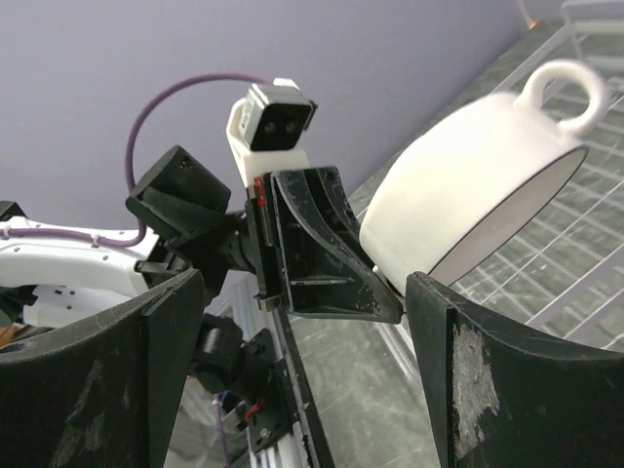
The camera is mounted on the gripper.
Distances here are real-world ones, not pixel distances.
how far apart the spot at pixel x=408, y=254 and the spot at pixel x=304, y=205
10.2 cm.
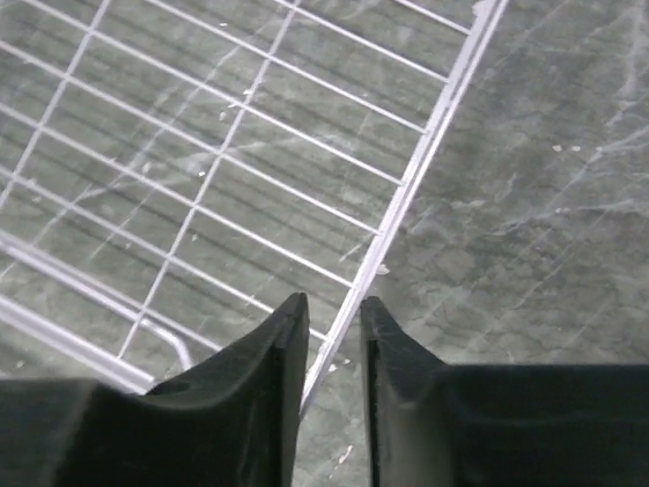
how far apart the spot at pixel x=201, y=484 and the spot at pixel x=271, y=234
20.2 cm.
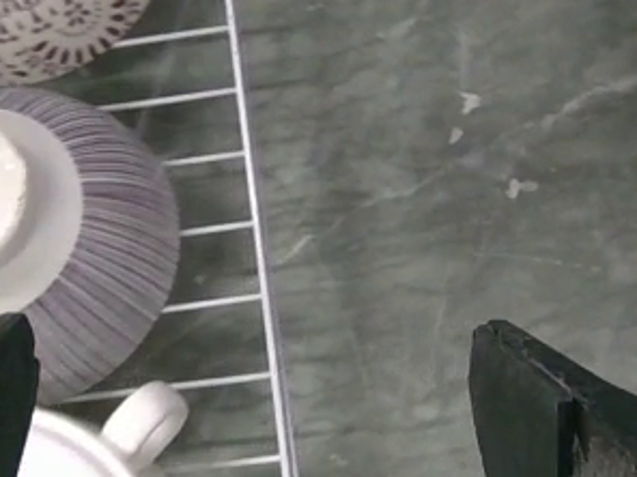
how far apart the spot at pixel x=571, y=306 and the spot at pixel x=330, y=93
12.9 cm.
